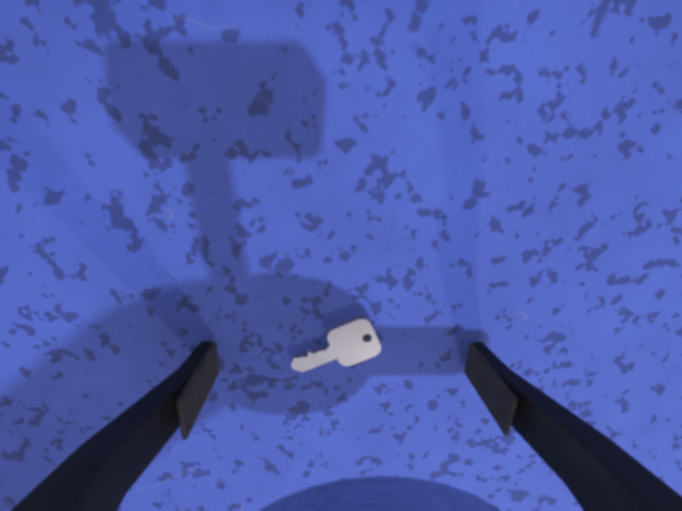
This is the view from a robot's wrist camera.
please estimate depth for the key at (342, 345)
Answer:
About 0.132 m
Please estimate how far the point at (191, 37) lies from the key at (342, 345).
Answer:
About 0.121 m
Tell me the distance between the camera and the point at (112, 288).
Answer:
About 0.123 m
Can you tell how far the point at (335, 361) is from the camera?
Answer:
About 0.139 m
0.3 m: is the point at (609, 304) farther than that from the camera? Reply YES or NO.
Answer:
NO
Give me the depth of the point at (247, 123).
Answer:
About 0.107 m
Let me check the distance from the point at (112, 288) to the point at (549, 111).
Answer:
About 0.174 m
